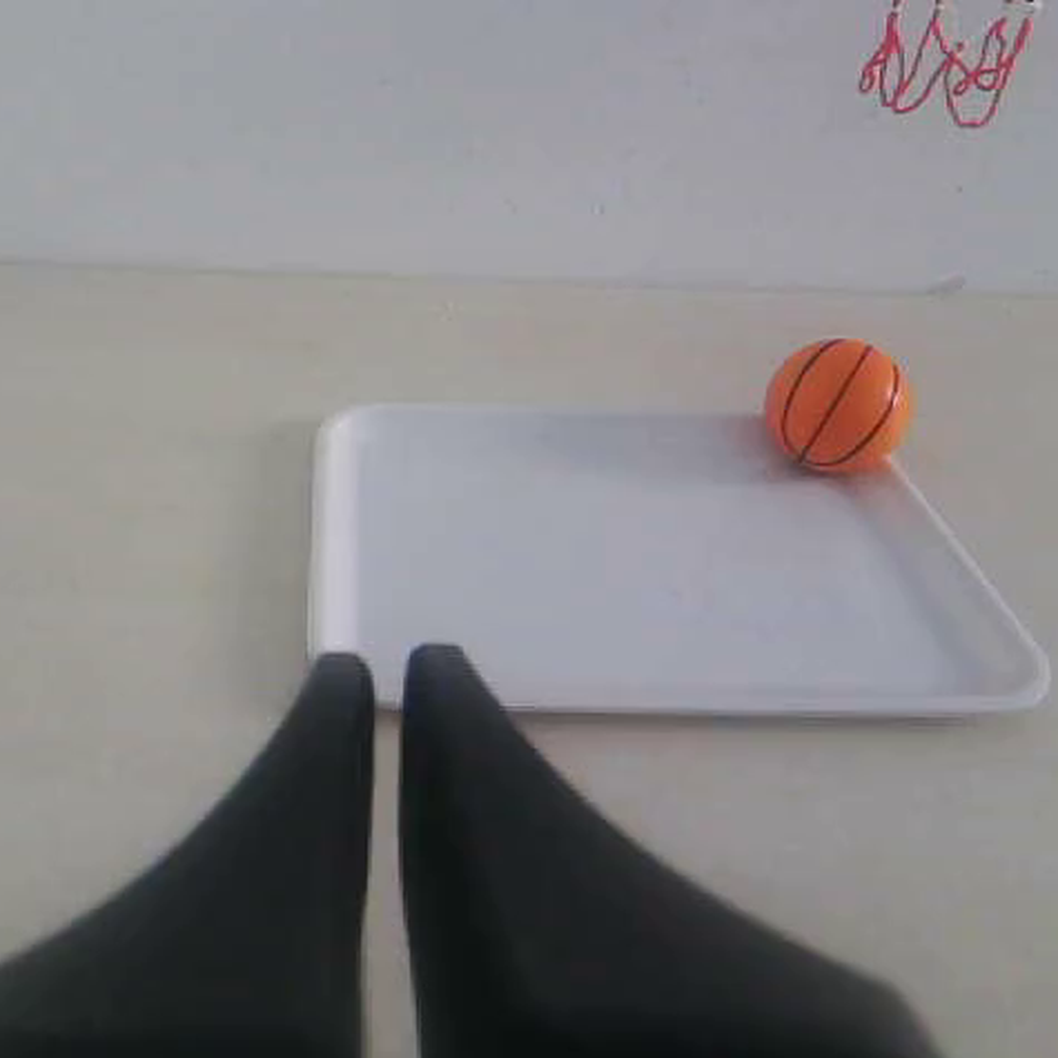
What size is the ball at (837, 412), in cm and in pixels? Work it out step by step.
Actual size ~ 6.0 cm
Edge pixels: (837, 339), (837, 475)
Size in pixels = 475 - 339 = 136 px
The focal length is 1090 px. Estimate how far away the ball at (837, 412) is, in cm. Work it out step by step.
Depth = focal length * actual size / size in pixels = 1090 * 6.0 / 136 = 48.1 cm
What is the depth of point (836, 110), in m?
0.617
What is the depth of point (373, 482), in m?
0.484
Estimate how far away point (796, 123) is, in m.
0.621
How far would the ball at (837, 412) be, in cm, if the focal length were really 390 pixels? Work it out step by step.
Depth = focal length * actual size / size in pixels = 390 * 6.0 / 136 = 17.2 cm
